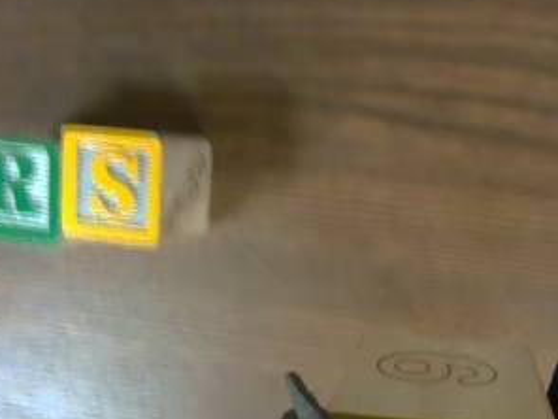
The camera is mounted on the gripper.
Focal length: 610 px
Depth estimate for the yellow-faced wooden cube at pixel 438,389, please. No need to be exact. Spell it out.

Eight centimetres

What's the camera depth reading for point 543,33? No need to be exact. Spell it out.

Seventeen centimetres

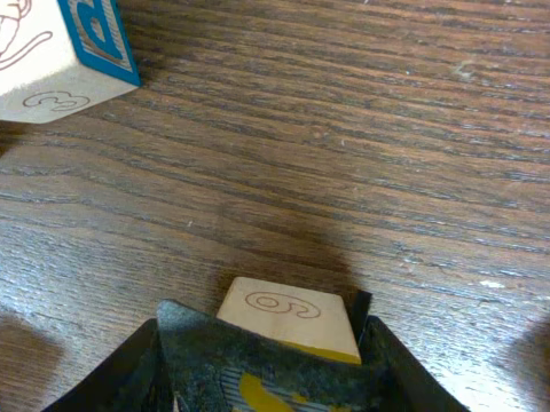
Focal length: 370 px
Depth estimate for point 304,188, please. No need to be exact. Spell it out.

Ten centimetres

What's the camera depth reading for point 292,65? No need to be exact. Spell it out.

Ten centimetres

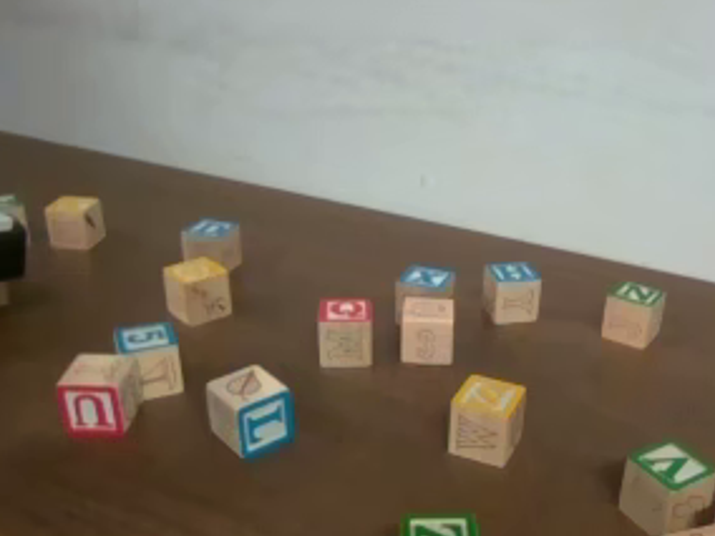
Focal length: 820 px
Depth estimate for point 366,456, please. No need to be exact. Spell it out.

Forty-one centimetres

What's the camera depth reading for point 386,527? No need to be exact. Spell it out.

Thirty-six centimetres

